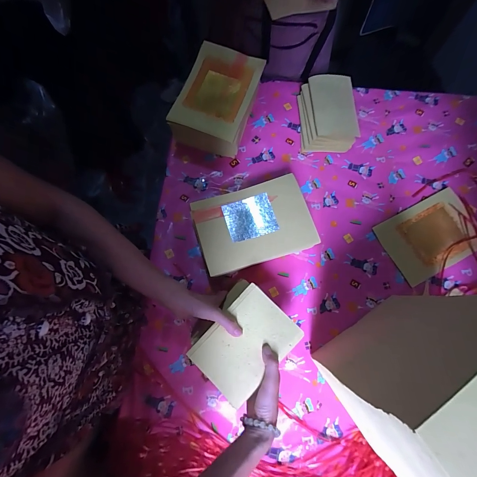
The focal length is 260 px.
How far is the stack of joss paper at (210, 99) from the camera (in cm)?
64.1
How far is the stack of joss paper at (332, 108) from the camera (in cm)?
64.6
